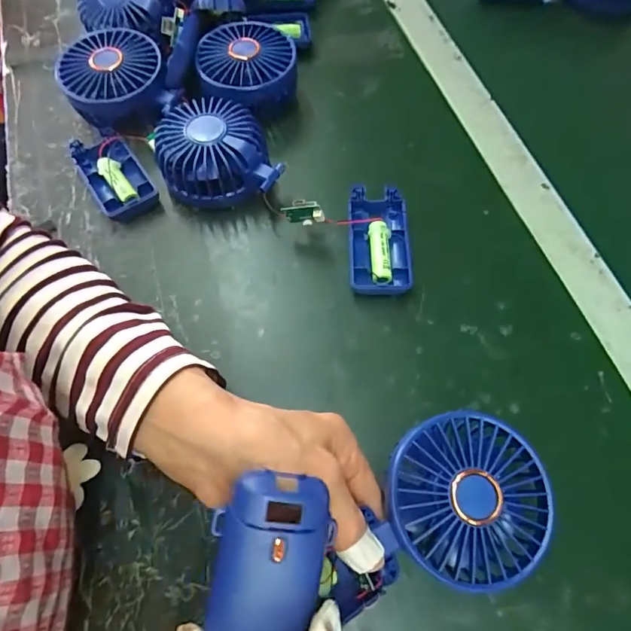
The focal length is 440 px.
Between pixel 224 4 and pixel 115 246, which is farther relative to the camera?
pixel 224 4

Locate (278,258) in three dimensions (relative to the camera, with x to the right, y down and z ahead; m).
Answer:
(-0.029, -0.045, 0.350)

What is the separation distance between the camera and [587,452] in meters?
0.28

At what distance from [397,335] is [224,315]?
0.13m

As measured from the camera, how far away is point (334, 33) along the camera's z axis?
47.8 centimetres

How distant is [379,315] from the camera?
330mm

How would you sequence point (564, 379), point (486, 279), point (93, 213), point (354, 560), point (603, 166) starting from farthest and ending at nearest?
1. point (603, 166)
2. point (93, 213)
3. point (486, 279)
4. point (564, 379)
5. point (354, 560)

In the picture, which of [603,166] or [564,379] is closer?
[564,379]

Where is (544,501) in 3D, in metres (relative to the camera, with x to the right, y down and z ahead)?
(0.123, 0.100, 0.235)

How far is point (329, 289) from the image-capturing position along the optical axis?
0.34 meters

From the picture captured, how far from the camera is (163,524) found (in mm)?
268

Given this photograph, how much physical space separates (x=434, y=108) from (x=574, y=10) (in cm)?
26.8

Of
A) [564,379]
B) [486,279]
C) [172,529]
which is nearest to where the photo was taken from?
[172,529]

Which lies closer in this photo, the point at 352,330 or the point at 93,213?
the point at 352,330

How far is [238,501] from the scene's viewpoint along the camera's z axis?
180 millimetres

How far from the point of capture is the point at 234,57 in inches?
14.85

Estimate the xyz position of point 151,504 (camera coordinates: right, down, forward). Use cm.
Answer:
(-10.2, 11.8, 27.3)

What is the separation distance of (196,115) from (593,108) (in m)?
0.56

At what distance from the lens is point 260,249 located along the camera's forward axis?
0.36m

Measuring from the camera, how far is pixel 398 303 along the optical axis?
33.4 cm

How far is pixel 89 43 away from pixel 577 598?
0.54m

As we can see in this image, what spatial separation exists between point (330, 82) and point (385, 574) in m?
0.41

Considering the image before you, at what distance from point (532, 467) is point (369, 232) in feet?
0.63
